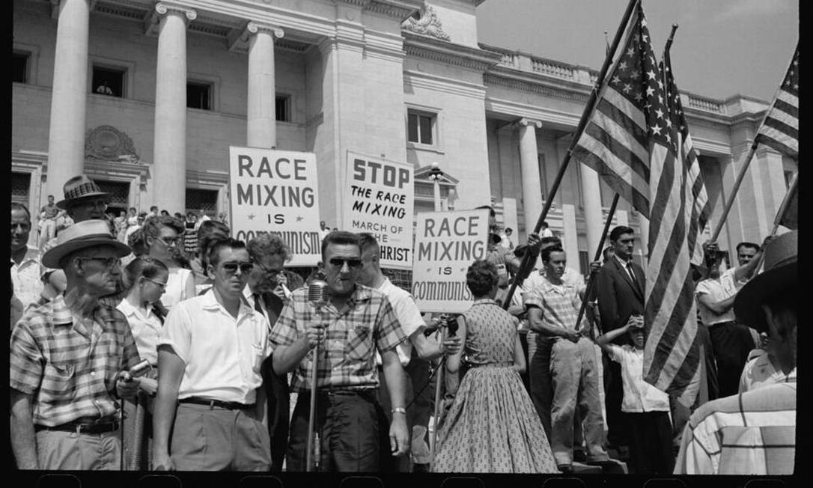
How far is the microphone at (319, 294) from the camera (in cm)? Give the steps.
Opposite edges: (319, 279), (319, 308)
True span across the view ≈ 17.5 cm
Apparent span = 308 − 279 = 29 px
Focal length ≈ 730 px
Depth = focal length × true span / apparent span = 730 × 17.5 / 29 = 440.5 cm
